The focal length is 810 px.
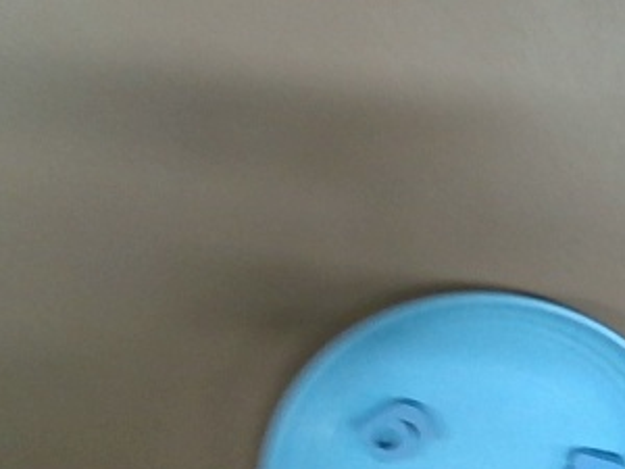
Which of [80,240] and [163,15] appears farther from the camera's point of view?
[80,240]

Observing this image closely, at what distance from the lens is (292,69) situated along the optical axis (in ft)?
1.151

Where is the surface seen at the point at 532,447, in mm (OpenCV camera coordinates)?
(99, 96, 353)

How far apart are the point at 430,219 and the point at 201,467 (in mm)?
163

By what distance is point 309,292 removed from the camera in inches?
14.47

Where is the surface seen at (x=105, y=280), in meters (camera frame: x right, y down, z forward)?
(-0.093, 0.021, 0.387)

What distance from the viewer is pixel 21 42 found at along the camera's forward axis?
0.375 metres

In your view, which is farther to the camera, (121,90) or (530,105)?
(121,90)

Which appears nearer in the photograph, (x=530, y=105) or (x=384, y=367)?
(x=530, y=105)

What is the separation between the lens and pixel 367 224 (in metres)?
0.356

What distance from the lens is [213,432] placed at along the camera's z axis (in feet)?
1.280

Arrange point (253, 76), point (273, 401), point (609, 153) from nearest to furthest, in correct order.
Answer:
point (609, 153)
point (253, 76)
point (273, 401)

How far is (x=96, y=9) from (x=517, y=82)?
184 mm

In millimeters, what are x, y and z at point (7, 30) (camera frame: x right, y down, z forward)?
(-131, -89, 375)

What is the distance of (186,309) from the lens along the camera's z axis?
0.382m

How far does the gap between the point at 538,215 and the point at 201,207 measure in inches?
5.88

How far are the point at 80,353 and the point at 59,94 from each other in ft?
0.391

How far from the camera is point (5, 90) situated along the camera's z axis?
0.381 m

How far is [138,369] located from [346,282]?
10.8 cm

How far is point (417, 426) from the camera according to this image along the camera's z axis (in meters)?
0.362

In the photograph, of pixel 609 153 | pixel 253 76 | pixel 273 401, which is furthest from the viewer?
pixel 273 401

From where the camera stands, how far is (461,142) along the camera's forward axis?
0.341 meters

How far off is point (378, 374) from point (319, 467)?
0.174 feet
